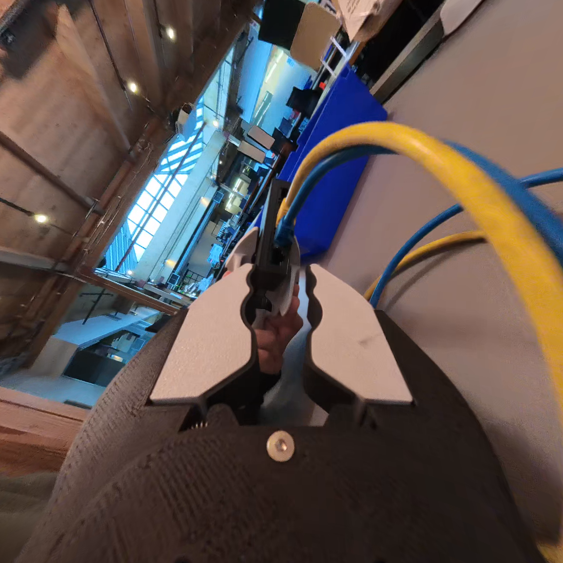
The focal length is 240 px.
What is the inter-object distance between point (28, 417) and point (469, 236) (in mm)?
945

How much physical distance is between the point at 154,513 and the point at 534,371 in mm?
142

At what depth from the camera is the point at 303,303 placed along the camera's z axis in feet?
1.146

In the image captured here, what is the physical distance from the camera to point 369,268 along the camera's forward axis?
9.52 inches

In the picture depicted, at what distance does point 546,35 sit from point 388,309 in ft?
0.778

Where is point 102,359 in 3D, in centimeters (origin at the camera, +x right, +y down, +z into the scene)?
(-366.8, 158.9, 484.0)

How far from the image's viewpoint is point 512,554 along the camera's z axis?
0.039m

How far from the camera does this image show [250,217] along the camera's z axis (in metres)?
4.502

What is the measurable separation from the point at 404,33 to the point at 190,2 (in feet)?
15.403

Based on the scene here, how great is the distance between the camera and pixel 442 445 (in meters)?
0.054

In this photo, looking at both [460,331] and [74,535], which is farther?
[460,331]

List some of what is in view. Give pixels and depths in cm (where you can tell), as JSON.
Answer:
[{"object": "switch", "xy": [272, 243], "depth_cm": 17.9}, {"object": "yellow cord", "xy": [456, 170]}, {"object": "blue cord", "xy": [307, 182]}]

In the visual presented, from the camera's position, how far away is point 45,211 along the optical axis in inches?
142.82

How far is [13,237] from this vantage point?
3.333 metres

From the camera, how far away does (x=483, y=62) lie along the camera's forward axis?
0.232m

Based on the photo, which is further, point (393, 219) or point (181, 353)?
point (393, 219)

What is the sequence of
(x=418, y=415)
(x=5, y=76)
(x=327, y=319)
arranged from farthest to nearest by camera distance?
(x=5, y=76)
(x=327, y=319)
(x=418, y=415)

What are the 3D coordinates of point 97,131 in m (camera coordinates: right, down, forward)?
(-3.008, -2.456, 3.868)
